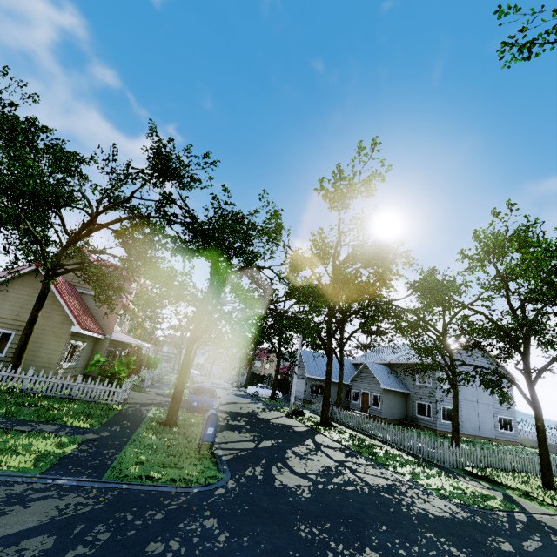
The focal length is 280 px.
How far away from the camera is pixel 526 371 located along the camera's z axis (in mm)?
13234

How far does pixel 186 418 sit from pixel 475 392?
28024mm

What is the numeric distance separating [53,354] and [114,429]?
9658mm

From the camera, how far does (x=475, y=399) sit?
27.4 m

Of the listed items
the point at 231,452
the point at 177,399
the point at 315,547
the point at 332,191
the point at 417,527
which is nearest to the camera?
the point at 315,547

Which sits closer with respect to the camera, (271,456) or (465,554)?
(465,554)

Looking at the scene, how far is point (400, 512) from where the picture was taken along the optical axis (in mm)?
7336

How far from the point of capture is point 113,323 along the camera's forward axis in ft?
72.3

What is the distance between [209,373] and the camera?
66000mm

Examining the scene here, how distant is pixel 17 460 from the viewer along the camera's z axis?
20.2 ft

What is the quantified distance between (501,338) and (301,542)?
1820 cm

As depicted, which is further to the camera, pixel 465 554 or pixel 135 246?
pixel 135 246

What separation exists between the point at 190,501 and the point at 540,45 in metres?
17.4

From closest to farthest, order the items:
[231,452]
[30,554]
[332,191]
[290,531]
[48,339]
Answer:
[30,554], [290,531], [231,452], [332,191], [48,339]

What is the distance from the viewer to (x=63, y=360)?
16.7 meters

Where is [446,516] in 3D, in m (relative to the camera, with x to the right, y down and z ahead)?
(4.59, 6.49, 7.59)

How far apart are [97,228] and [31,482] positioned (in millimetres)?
13971

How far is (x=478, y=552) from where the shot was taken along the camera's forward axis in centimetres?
596

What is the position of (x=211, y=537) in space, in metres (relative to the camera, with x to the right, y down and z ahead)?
(-1.16, 4.50, 4.84)

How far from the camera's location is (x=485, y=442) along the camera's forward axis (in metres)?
25.2

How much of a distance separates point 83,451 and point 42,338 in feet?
40.3

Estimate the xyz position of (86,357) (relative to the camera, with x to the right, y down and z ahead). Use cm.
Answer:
(-1402, 575, 2034)
